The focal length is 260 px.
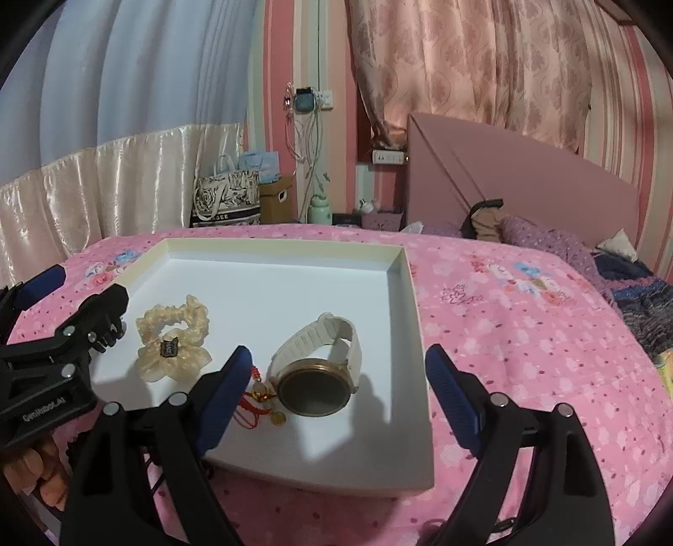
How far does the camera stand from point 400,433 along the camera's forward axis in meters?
0.137

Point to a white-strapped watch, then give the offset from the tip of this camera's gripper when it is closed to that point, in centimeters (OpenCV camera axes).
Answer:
(316,390), offset (-1.3, 2.8, 0.6)

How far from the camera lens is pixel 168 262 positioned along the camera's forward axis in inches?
12.62

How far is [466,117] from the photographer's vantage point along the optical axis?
94.3 cm

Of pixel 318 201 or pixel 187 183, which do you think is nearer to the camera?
pixel 187 183

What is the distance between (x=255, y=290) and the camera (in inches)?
10.45

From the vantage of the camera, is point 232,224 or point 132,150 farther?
point 232,224

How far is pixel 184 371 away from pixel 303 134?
1.176 m

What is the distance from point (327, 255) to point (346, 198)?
99.0cm

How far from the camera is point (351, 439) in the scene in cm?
13.5

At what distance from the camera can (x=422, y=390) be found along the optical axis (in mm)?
135

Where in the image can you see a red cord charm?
(263, 398)

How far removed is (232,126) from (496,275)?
1263mm

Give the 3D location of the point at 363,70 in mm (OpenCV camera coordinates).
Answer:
(114, -878, 842)

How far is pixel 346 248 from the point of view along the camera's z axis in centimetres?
28.8

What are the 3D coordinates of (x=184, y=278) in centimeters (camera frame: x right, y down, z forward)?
(-19.0, 0.3, 28.5)

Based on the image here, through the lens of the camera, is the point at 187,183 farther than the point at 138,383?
Yes

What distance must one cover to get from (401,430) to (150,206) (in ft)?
2.688

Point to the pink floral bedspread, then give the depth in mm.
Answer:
[525, 336], 186 mm

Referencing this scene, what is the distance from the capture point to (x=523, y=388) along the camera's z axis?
14.4cm
